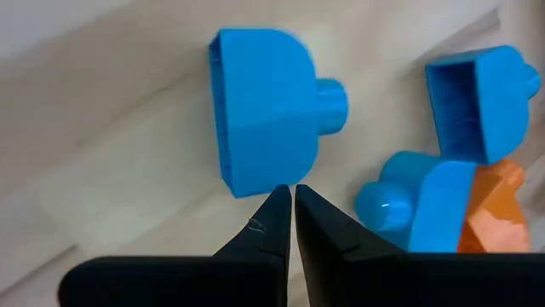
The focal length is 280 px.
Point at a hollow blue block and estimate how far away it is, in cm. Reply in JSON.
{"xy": [411, 205], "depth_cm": 14.7}
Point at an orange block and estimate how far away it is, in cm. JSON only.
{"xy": [495, 233], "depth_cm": 17.0}
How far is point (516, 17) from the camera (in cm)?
18.8
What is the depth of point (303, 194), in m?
0.094
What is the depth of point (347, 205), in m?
0.169
